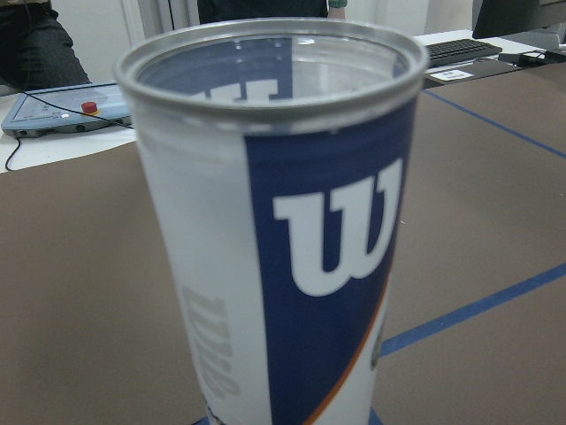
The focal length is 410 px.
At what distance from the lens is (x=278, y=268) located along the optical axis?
0.319ft

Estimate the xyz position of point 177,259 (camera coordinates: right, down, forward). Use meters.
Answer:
(-0.029, 0.012, 0.112)

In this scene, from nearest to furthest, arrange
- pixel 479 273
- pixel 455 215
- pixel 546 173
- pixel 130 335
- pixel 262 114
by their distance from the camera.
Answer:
pixel 262 114
pixel 130 335
pixel 479 273
pixel 455 215
pixel 546 173

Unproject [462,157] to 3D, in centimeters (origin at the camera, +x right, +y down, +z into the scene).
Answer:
(21.9, -6.9, 49.9)

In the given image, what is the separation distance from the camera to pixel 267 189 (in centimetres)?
8.5

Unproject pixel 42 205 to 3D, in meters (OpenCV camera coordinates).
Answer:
(-0.257, -0.009, 0.437)

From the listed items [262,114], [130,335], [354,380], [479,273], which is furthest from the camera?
[479,273]

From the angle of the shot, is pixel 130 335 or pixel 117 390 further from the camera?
pixel 130 335

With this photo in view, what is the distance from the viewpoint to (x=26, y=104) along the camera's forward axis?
2.968 feet

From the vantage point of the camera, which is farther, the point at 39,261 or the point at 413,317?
the point at 39,261

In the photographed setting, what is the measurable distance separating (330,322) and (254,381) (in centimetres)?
3.2

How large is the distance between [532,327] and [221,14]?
148.7 cm

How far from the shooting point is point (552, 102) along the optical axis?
635mm

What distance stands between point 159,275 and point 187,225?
0.865 ft

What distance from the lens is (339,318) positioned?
11.2 centimetres

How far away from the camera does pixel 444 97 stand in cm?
66.1

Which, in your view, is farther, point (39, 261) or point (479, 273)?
point (39, 261)

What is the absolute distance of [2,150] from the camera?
794 millimetres

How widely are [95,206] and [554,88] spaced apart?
0.73m

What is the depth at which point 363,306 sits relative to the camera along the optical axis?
0.384ft

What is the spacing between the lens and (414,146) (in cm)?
52.4

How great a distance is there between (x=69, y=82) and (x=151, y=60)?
1276mm

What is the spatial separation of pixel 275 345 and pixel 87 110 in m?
0.86
